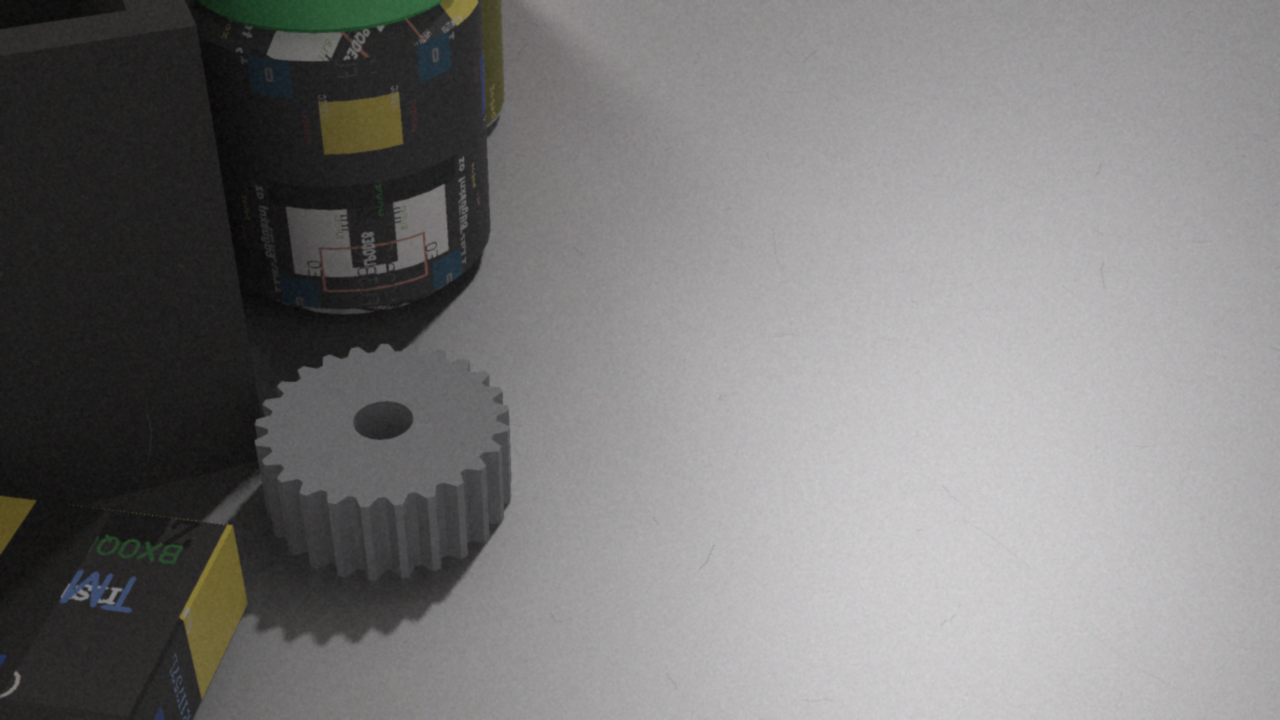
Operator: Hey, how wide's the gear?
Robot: 0.059 m
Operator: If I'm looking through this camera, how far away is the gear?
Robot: 0.353 m
